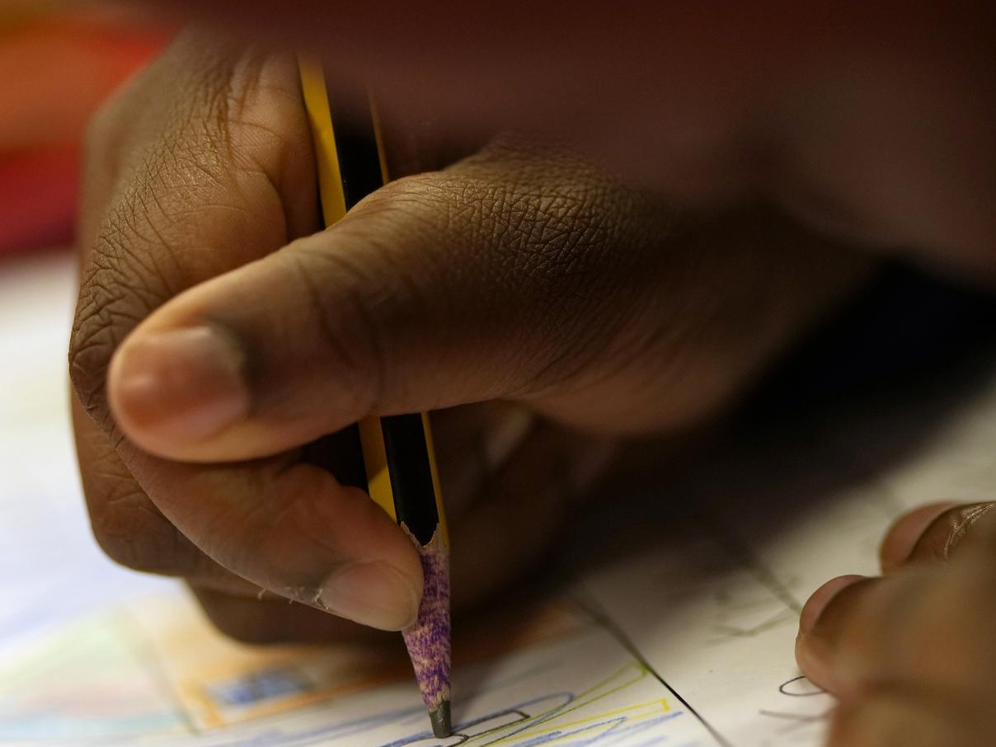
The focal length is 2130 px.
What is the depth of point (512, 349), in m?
0.217
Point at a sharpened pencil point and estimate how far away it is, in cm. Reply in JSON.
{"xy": [434, 635], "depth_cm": 22.0}
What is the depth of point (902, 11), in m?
0.183
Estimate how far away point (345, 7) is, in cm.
17.3
